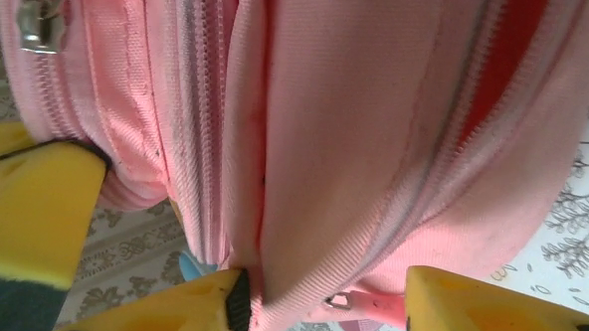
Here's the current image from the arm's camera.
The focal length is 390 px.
Query: Gripper frame: the large pink fabric backpack seen at x=350, y=82's up/down offset from the tool axis?
Result: Up: 4.8 centimeters
Query: If we only count the gripper's forward direction, how far is the large pink fabric backpack seen at x=350, y=82 from the fingertips?
Result: 0.8 centimeters
